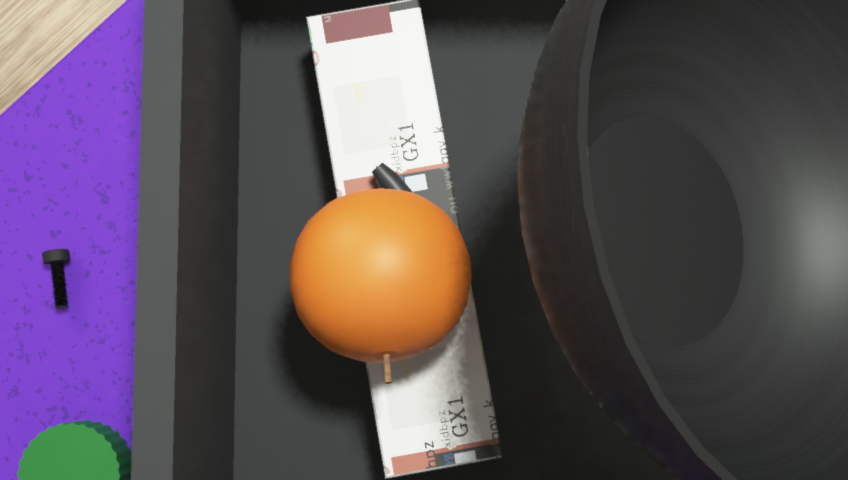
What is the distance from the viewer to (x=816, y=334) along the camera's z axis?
39.0 centimetres

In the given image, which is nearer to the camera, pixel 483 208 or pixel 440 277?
pixel 440 277

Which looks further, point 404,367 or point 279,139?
point 279,139

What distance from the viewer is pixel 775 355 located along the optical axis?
0.385 m

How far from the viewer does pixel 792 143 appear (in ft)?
1.319

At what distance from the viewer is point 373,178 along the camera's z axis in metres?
0.446

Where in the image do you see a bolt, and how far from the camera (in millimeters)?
(58, 274), 476 millimeters

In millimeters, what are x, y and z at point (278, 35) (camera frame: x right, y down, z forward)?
(-65, -91, 493)

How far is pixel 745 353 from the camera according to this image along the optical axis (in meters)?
0.384

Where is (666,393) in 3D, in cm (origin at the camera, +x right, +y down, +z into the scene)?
(7.8, 5.0, 35.9)

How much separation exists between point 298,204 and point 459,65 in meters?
0.094

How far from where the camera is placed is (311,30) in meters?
0.452

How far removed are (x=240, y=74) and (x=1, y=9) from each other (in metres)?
0.885

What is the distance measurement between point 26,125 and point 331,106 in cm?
14.5

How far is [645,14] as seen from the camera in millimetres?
365

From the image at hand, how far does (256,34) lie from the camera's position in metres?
0.493

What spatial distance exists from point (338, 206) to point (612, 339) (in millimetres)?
150

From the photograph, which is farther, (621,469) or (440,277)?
(621,469)
